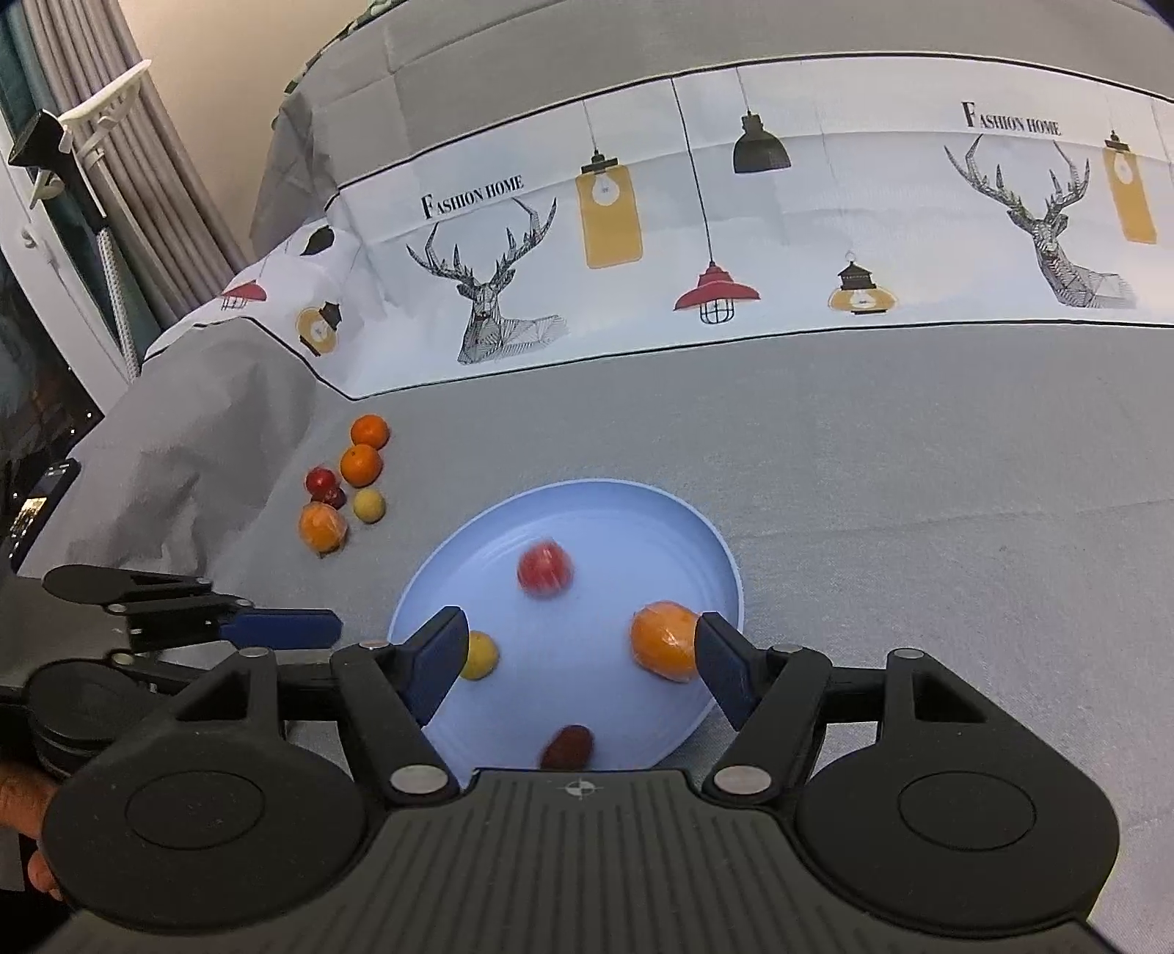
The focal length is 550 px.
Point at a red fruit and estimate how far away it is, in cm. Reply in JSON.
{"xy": [544, 568], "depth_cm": 30.5}
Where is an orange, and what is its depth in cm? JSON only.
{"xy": [360, 465], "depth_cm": 44.8}
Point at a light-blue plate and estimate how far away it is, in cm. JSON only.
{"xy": [637, 544], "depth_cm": 31.7}
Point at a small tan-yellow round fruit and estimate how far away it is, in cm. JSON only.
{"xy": [483, 650], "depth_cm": 27.9}
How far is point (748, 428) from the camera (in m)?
0.366
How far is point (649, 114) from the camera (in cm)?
46.1
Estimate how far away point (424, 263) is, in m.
0.605
